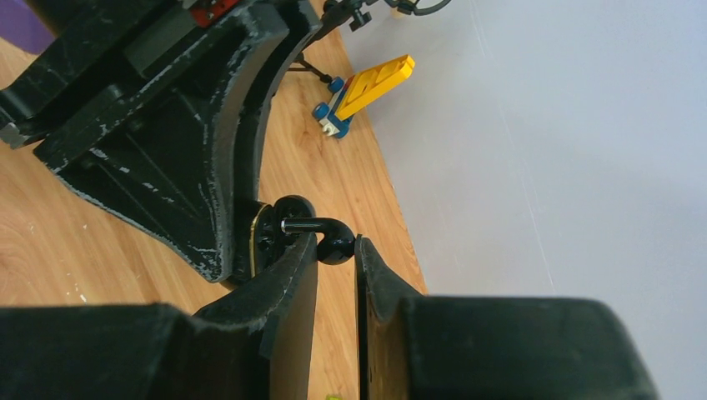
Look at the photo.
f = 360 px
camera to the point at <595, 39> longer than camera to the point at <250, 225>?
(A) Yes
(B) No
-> (A) Yes
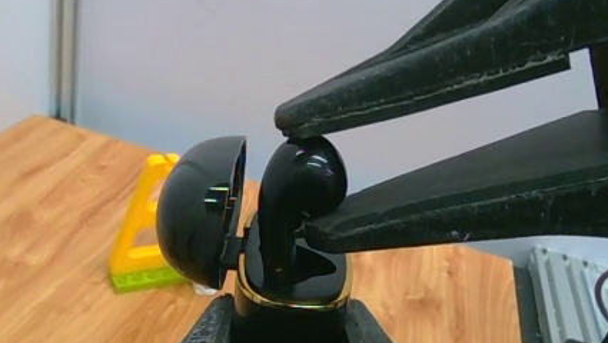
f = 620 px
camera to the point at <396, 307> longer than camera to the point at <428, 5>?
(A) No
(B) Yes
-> (A) No
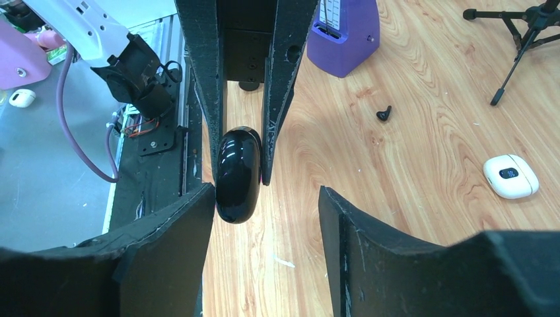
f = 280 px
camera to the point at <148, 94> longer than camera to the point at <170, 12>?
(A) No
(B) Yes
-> (A) No
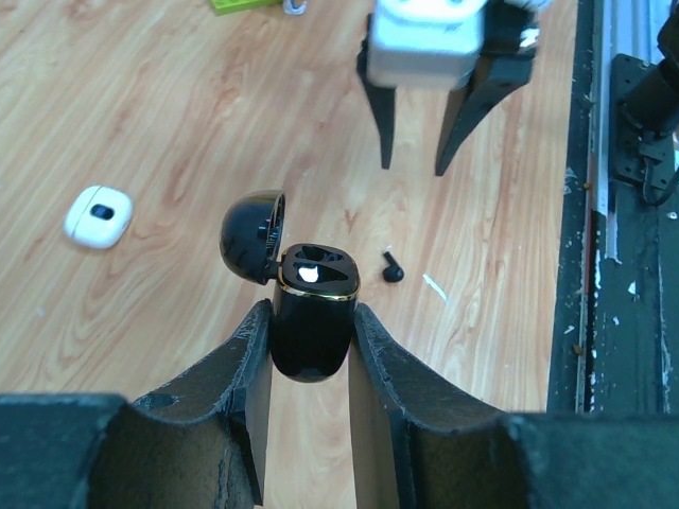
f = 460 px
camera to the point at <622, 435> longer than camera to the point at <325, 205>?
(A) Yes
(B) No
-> (B) No
